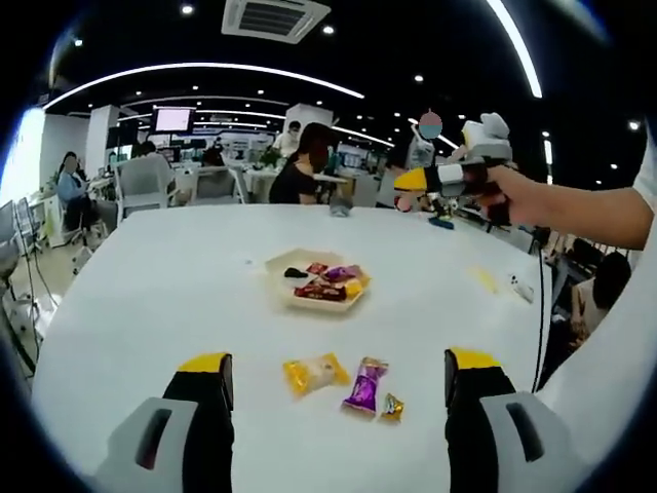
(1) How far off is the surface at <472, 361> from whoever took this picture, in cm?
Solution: 8.1
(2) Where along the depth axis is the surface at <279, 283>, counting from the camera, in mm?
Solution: 409
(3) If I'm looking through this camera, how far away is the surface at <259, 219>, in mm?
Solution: 787
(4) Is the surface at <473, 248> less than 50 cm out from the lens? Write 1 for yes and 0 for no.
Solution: 0
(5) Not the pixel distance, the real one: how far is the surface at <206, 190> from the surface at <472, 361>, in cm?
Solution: 185.6
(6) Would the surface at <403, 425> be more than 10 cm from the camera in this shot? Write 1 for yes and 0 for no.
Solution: 1
